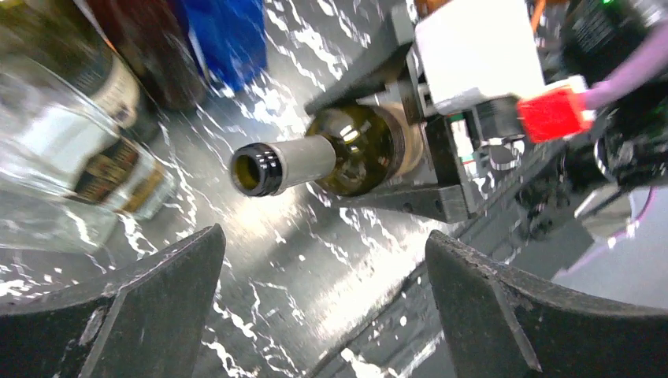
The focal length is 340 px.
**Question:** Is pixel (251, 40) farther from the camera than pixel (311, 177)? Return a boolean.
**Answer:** true

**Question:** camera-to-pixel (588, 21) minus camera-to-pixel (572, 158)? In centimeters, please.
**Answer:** -27.2

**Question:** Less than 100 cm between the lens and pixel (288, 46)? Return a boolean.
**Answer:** true

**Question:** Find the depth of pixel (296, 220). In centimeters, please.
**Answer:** 40.1

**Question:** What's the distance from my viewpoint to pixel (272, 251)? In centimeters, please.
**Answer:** 39.0

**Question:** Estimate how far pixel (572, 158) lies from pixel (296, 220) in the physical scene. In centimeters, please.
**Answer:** 36.5

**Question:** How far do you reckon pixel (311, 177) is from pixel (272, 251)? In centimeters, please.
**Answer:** 19.8

